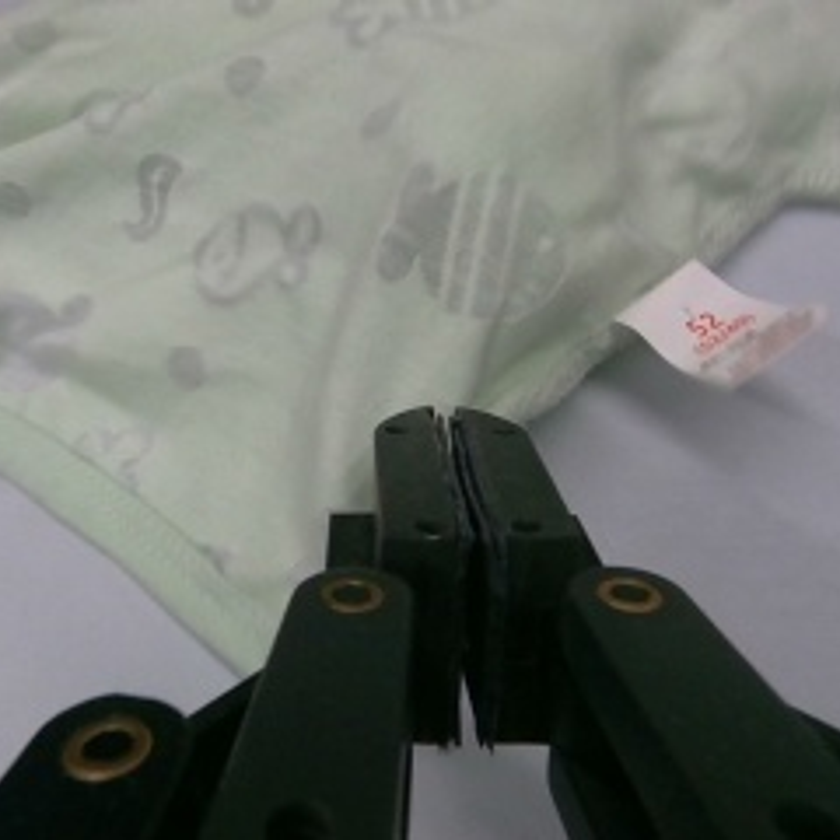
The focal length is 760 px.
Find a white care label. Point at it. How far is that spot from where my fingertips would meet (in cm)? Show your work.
Where the fingertips would meet: at (436, 463), depth ≈ 11.2 cm
White care label: at (719, 327), depth ≈ 10.7 cm
Ahead = object depth - fingertip depth = 10.7 - 11.2 = -0.5 cm
Right of the fingertips ≈ 3.9 cm
Down from the fingertips ≈ -1.9 cm
Distance = sqrt(ahead^2 + right^2 + down^2) = sqrt((-0.5)^2 + 3.9^2 + (-1.9)^2) = 4.4 cm
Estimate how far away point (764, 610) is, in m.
0.114
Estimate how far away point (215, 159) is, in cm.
16.8
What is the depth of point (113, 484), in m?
0.132
